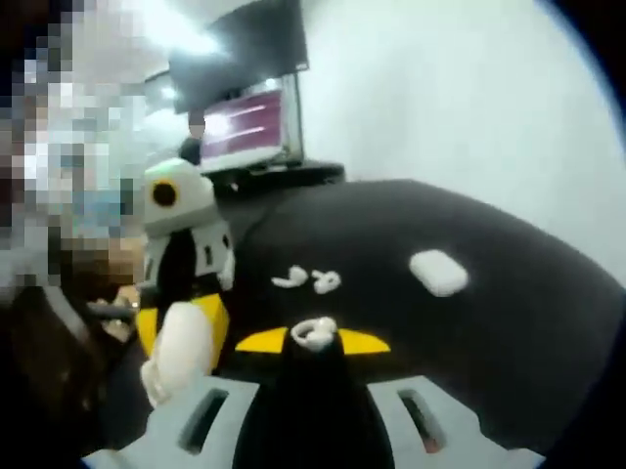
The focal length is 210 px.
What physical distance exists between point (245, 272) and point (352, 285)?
11.5 cm

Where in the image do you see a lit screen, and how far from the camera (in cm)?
(256,121), 61.4 cm

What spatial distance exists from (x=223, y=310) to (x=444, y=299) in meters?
0.176

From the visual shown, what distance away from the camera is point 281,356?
7.5 centimetres

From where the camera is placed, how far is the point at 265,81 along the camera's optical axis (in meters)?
0.514

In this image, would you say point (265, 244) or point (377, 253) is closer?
point (377, 253)

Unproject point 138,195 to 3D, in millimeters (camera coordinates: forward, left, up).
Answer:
(131, 152, 35)

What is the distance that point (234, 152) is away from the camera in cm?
66.4

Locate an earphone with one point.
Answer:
(314, 332)

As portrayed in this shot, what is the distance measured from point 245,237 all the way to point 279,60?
552 mm

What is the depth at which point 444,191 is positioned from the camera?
532 millimetres

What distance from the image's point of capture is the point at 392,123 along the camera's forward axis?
2.384 feet

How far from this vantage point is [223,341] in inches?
4.65

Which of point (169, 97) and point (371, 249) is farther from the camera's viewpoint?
point (169, 97)

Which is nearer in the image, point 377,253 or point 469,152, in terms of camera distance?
point 377,253

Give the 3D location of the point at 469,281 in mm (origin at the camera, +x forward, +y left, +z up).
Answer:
(159, -157, -46)

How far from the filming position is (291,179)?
125.4 centimetres

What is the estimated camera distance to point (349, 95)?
0.957m

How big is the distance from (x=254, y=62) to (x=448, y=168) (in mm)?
710
